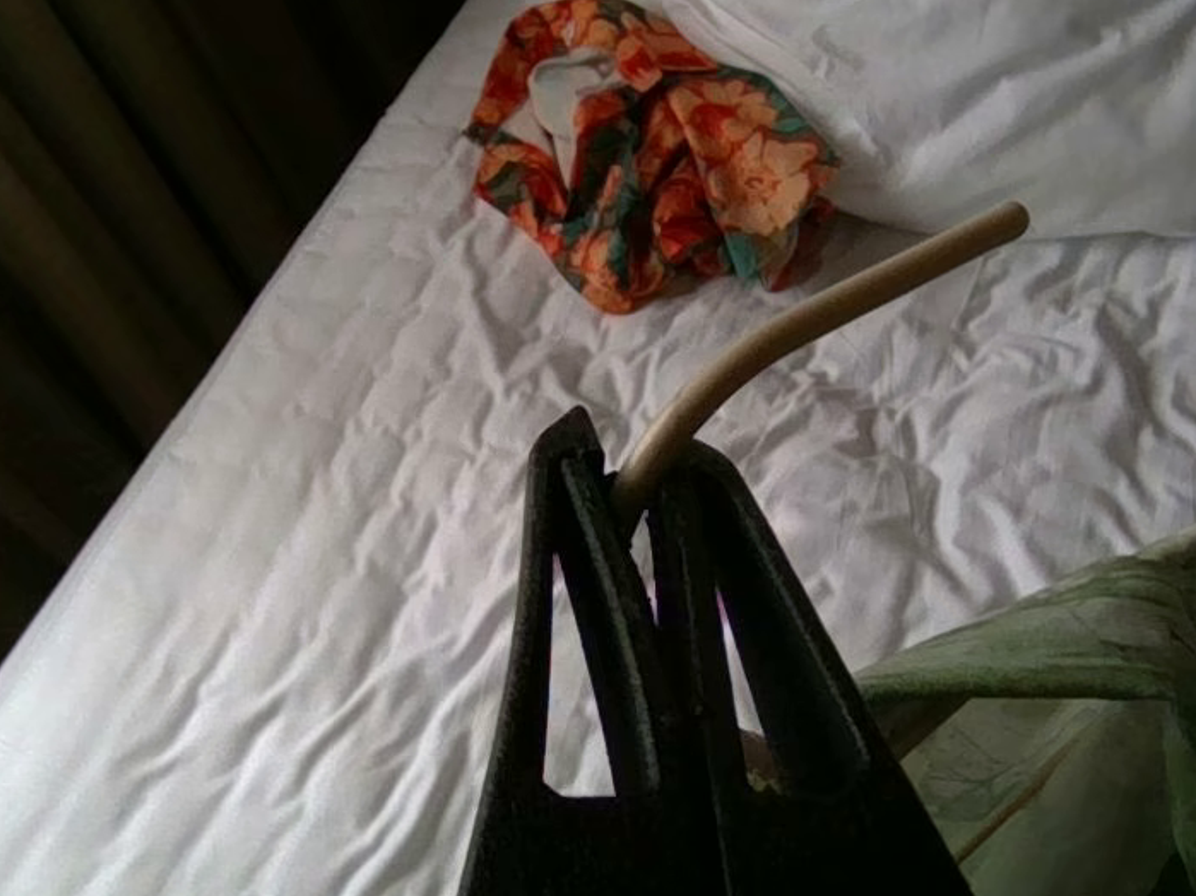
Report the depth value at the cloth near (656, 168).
91.9 centimeters

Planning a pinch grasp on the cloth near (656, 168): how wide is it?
22.9 centimeters

